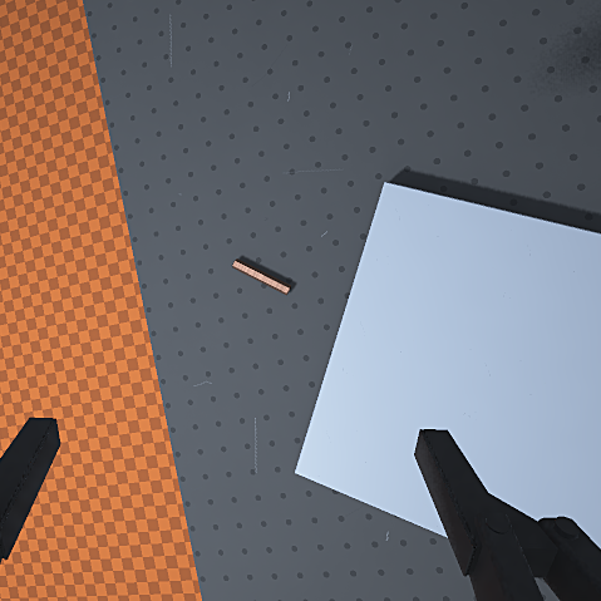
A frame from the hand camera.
**Question:** How much farther forward along the tool axis is the driver bit than the fingertips? Answer in centimetres.
**Answer:** 25.8 cm.

**Question:** Tell me which way, left or right, the TCP should go for the box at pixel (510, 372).
**Answer:** Right.

**Question:** Please report the left/right offset of the driver bit from the gripper. Answer in centimetres.
**Answer:** Right: 1.7 cm.

**Question:** For the spot at pixel (300, 518), what's the left/right correction for the gripper? Answer in centimetres.
**Answer:** Right: 5.2 cm.

**Question:** is it lined up with the spot at pixel (193, 159) within 3 cm or not
(yes/no)
**Answer:** No.

**Question:** how much further does the gripper need to advance to be level with the box
Answer in centimetres.
**Answer:** 17.7 cm.

